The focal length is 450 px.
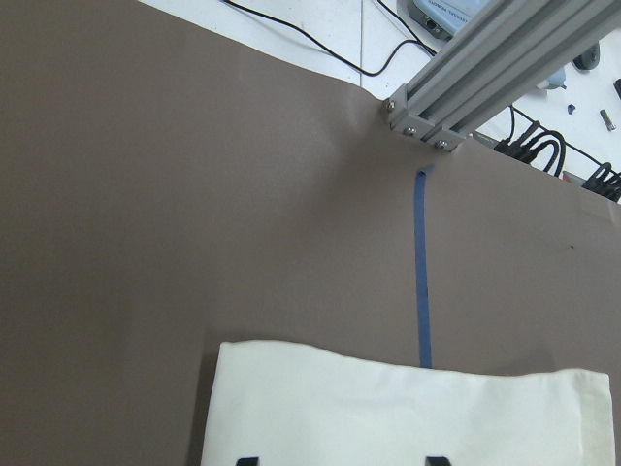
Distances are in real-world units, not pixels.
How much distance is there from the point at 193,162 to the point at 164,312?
0.095 m

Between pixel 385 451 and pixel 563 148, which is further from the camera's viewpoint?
pixel 563 148

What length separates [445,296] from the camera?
13.34 inches

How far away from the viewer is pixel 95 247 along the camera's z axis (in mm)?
236

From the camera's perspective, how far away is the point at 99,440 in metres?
0.206

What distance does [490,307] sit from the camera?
357mm

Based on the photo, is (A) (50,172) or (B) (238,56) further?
(B) (238,56)

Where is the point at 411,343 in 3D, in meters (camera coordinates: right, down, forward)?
(0.069, 0.073, 0.308)

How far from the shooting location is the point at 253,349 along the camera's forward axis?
25.4cm

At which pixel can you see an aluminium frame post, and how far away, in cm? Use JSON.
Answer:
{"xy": [484, 67], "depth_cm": 30.7}

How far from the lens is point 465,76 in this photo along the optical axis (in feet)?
1.036

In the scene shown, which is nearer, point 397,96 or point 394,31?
point 397,96

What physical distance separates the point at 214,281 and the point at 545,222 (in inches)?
13.11

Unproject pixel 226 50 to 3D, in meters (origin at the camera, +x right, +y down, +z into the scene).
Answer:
(-0.061, -0.133, 0.325)

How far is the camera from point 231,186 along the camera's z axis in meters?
0.287

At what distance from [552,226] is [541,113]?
356mm

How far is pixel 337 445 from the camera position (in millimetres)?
258

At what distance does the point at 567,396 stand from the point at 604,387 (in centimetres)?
4.5
